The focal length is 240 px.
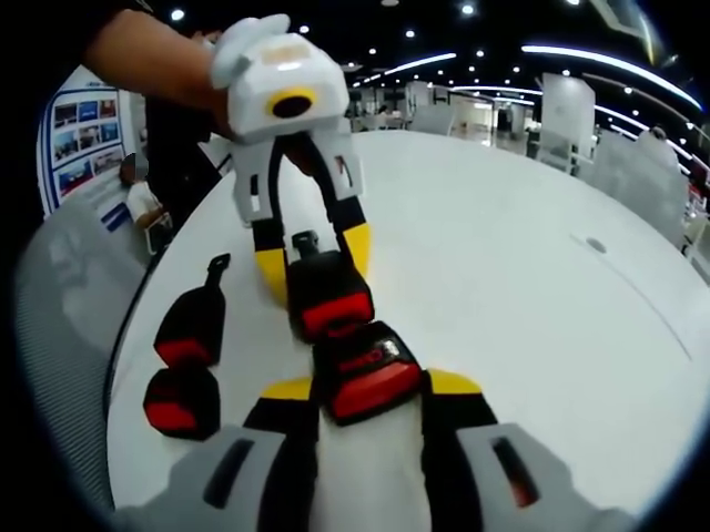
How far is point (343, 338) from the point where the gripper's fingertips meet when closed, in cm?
3.0

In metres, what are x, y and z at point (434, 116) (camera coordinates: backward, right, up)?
(-1.232, 0.467, 1.022)

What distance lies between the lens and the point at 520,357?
125 millimetres

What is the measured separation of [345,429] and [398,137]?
1171mm

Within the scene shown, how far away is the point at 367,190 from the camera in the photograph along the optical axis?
1.259 feet

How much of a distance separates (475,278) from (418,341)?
86 millimetres

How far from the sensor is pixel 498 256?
0.213m

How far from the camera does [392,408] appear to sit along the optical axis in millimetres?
110

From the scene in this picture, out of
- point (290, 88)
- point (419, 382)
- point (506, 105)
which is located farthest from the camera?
point (506, 105)

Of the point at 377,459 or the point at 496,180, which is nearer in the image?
the point at 377,459

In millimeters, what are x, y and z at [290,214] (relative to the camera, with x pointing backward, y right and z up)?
(-328, -107, 87)

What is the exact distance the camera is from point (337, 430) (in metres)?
0.105

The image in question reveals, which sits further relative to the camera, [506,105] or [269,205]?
[506,105]

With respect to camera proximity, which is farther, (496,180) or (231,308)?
(496,180)

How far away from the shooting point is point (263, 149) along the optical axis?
13.4cm

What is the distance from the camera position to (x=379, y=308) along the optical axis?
6.81 inches

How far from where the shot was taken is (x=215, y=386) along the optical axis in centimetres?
11.8

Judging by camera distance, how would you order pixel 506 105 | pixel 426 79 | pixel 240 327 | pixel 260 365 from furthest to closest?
1. pixel 426 79
2. pixel 506 105
3. pixel 240 327
4. pixel 260 365

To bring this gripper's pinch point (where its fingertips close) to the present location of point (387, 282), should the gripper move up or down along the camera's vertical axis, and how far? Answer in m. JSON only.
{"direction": "up", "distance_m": 0.055}

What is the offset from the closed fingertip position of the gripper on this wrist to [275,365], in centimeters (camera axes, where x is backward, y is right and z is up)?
(-1.3, -6.1, 0.2)

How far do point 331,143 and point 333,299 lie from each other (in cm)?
11.0

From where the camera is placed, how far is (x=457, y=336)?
0.147 metres

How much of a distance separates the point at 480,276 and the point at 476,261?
0.078ft

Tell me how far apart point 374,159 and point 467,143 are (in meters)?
0.606

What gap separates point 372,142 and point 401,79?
567.3 centimetres

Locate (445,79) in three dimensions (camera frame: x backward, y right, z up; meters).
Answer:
(-4.096, 2.072, 4.874)

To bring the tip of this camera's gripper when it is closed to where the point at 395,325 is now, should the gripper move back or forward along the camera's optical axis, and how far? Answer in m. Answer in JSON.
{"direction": "forward", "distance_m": 0.034}
